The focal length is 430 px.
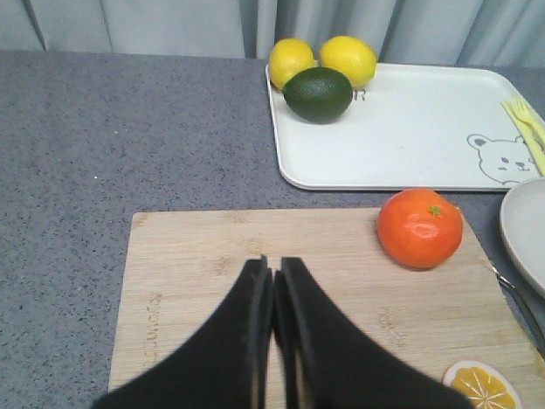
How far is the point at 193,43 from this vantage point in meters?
0.615

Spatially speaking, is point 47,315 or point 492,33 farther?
point 492,33

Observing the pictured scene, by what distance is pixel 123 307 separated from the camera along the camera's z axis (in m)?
0.336

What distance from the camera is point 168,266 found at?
1.196 ft

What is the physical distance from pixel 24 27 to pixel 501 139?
648 millimetres

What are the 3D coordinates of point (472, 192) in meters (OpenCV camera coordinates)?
(0.227, -0.014, 0.490)

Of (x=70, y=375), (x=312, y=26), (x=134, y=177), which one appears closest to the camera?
(x=70, y=375)

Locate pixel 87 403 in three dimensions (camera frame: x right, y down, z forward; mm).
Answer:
(-127, 137, 304)

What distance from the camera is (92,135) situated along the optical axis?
48.6 centimetres

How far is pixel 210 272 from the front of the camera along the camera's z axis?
1.199 ft

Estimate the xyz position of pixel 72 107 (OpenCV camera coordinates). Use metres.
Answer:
(-0.240, -0.117, 0.515)

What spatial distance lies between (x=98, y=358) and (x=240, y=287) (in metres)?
0.272

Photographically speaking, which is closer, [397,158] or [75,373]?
[75,373]

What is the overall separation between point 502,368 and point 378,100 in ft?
1.235

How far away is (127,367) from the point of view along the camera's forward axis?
0.307 m

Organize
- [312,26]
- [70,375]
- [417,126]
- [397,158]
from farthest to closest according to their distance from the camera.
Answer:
[312,26]
[417,126]
[397,158]
[70,375]

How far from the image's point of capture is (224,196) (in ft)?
1.464

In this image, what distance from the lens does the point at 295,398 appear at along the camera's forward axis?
80 millimetres

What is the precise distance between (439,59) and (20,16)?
61.7 centimetres

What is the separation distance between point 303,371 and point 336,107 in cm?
47.0

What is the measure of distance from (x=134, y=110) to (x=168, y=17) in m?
0.154

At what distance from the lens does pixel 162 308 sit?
0.339 metres

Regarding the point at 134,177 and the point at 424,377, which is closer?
the point at 424,377
